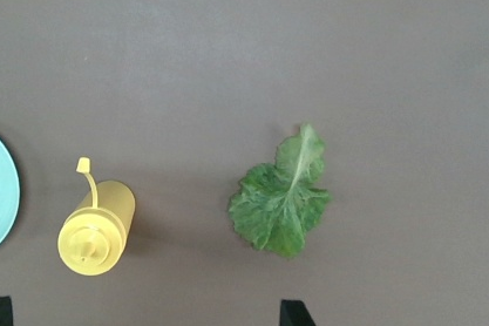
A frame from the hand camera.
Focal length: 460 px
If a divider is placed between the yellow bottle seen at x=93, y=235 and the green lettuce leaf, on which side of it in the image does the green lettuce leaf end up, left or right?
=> right
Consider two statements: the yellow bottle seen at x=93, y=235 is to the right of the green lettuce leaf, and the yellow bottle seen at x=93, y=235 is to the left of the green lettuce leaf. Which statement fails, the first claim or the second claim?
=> the first claim
